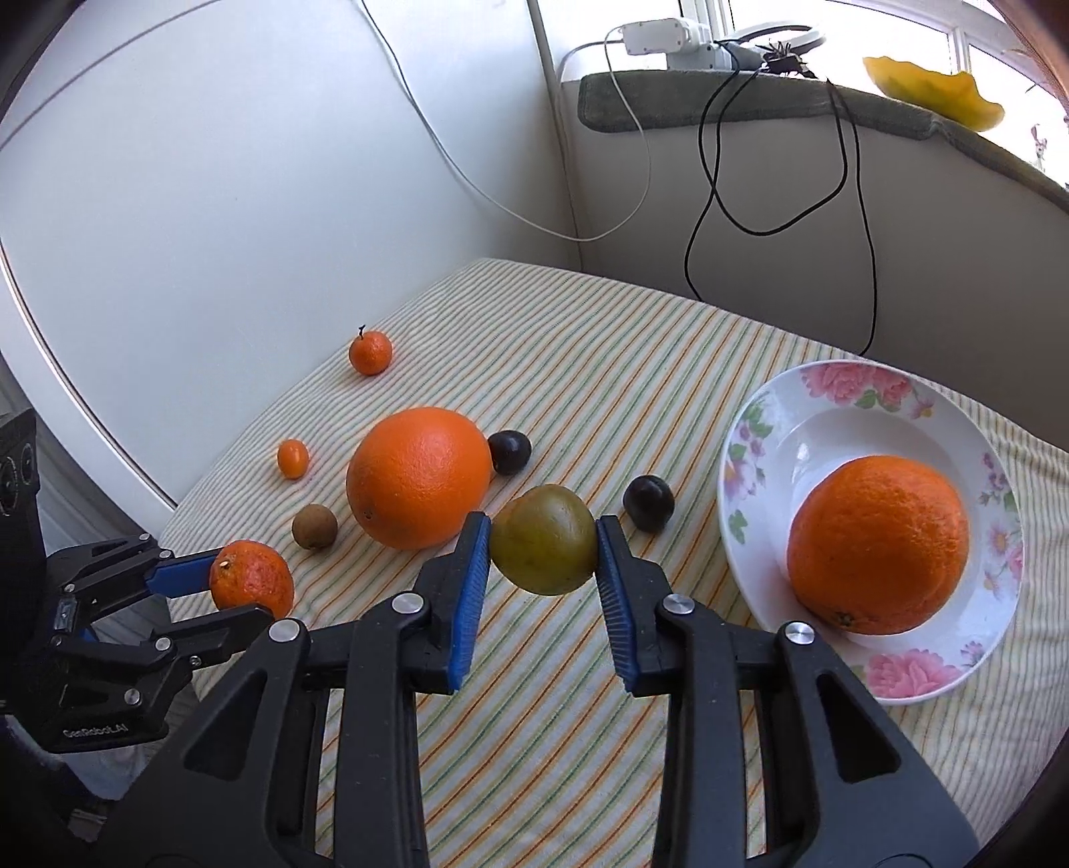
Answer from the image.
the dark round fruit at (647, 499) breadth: 21 mm
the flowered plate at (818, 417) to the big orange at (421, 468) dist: 196 mm
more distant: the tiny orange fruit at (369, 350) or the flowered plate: the tiny orange fruit
